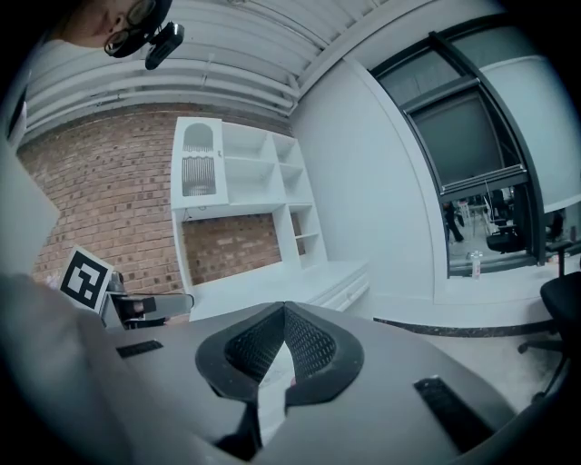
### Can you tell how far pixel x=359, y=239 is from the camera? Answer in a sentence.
Looking through the camera, pixel x=359, y=239 is about 1094 mm away.

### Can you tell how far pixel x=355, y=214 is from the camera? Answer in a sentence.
Looking through the camera, pixel x=355, y=214 is about 1100 mm away.

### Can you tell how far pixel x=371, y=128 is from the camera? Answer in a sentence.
Looking through the camera, pixel x=371, y=128 is about 855 mm away.

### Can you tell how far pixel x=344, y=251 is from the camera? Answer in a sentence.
Looking through the camera, pixel x=344, y=251 is about 1221 mm away.

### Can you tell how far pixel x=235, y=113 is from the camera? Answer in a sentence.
Looking through the camera, pixel x=235, y=113 is about 1136 mm away.

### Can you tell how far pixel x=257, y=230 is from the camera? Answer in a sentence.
Looking through the camera, pixel x=257, y=230 is about 1107 mm away.

